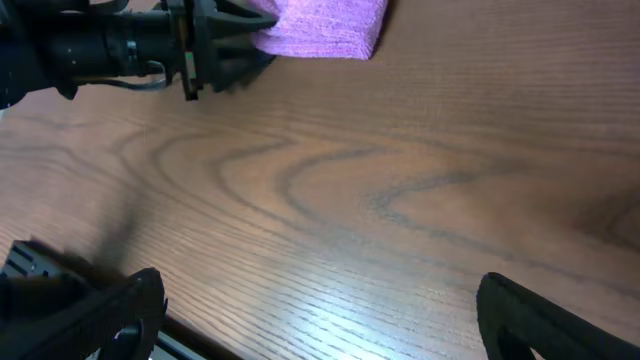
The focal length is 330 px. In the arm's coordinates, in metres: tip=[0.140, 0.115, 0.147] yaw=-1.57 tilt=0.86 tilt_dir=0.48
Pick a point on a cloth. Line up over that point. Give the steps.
Cloth: at (325, 28)
Where the gripper would land: (422, 289)
Gap right in the image ≈ -0.064 m
Gap up in the image ≈ 0.234 m
Image right, in the arm's axes = (cos(yaw), sin(yaw)) = (cos(-1.57), sin(-1.57)) = (0.001, -1.000)
Image up, in the arm's axes = (-sin(yaw), cos(yaw)) = (1.000, 0.001)
Move = gap right · image right + gap up · image up = -0.064 · (0.001, -1.000) + 0.234 · (1.000, 0.001) = (0.234, 0.064) m
Goal = tip + move = (0.140, 0.115) + (0.234, 0.064) = (0.374, 0.179) m
Distance to move = √(0.234² + 0.064²) = 0.243 m
Lined up before moving (within 0.02 m)? 0.243 ≥ 0.02, so no
